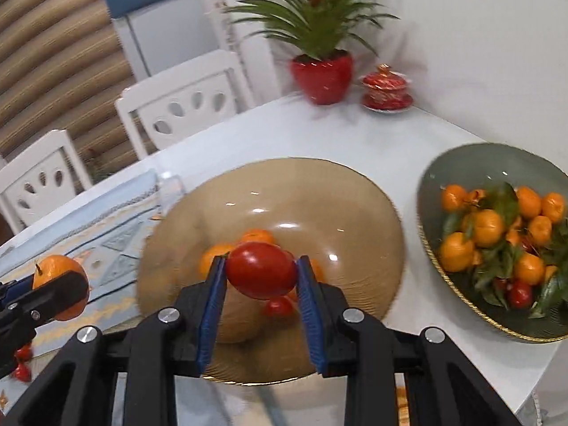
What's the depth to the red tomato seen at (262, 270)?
10.8 centimeters.
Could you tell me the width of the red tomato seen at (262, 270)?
I'd say 3.0 centimeters.
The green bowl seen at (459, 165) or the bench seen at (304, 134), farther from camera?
That's the bench.
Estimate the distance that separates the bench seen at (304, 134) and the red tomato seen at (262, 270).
Around 46.5 centimeters, point to point.
